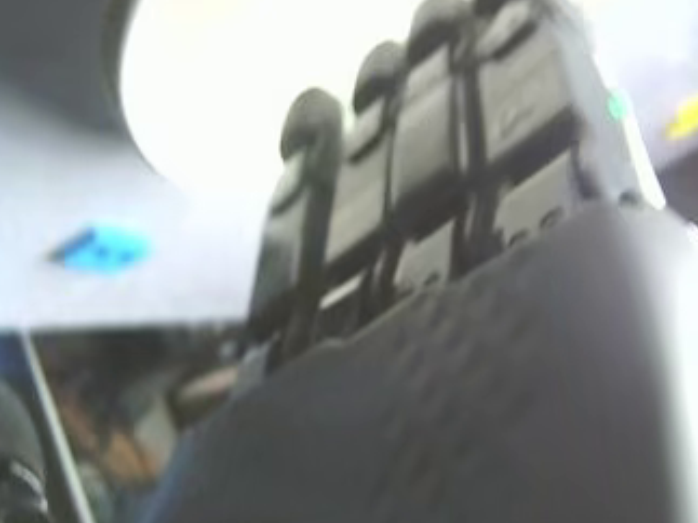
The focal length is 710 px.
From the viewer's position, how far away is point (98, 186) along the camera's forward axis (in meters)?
0.293

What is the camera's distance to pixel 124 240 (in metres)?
0.343

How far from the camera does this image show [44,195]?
0.918ft

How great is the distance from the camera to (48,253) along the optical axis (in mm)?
327

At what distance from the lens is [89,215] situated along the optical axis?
12.32 inches

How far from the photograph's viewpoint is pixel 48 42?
20.5 cm

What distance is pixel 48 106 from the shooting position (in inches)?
9.13

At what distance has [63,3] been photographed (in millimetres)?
194
